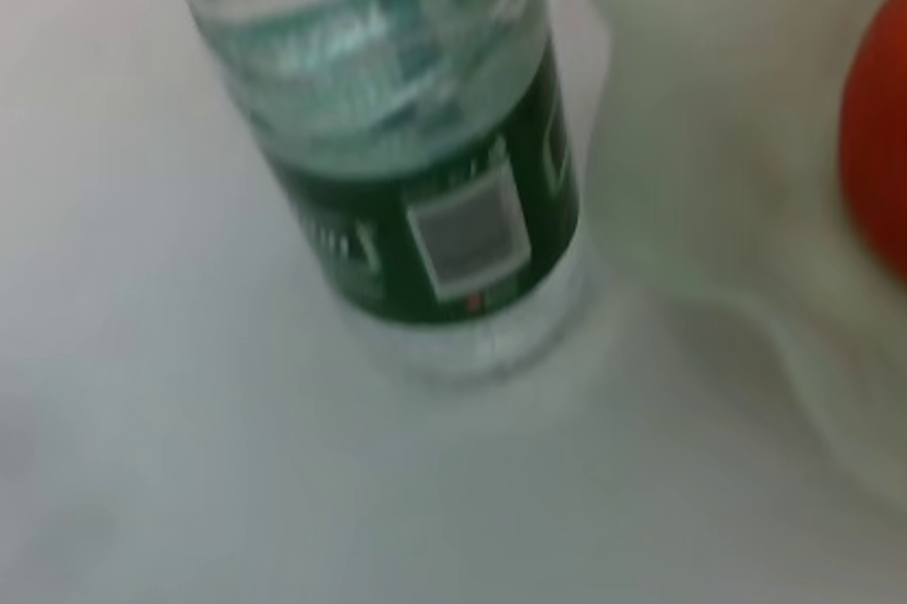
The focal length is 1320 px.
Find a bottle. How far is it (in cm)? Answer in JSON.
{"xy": [395, 88], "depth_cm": 22.0}
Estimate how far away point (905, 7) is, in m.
0.265
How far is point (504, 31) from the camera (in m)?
0.222
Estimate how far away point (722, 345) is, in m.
0.295
